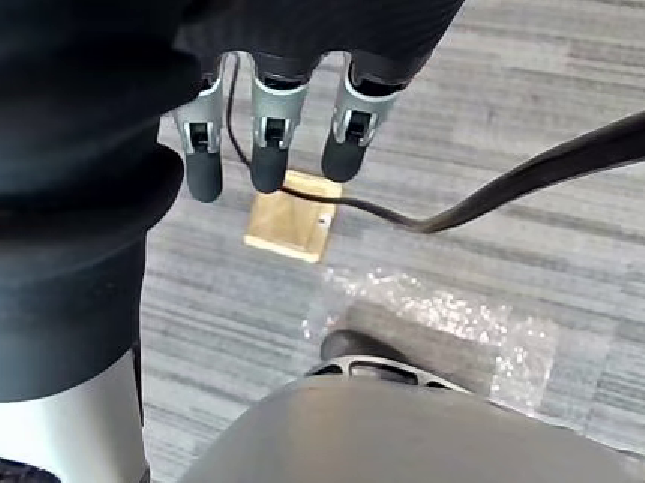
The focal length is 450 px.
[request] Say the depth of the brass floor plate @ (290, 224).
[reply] 0.601 m.
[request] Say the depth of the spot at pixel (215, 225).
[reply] 0.636 m.
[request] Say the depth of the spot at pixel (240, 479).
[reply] 0.105 m.
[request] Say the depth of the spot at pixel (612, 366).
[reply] 0.557 m.
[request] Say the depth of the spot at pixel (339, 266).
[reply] 0.604 m.
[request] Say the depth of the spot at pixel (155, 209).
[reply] 0.055 m.
